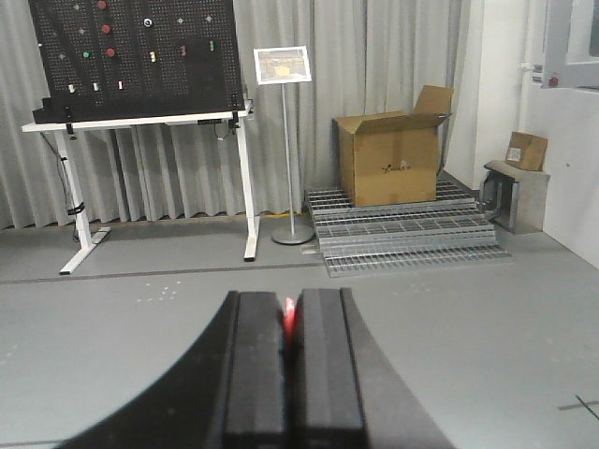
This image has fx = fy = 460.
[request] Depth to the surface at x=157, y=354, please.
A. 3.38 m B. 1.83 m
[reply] B
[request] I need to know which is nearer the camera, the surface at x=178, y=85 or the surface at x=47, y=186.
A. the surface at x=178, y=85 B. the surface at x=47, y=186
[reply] A
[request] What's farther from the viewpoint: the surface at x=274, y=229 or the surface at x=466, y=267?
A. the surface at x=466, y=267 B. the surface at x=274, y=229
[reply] B
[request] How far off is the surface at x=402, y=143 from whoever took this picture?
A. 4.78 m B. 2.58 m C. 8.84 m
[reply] B
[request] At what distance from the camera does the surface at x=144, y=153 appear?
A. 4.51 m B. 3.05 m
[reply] B
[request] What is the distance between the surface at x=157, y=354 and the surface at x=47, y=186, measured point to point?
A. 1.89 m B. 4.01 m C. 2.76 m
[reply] A
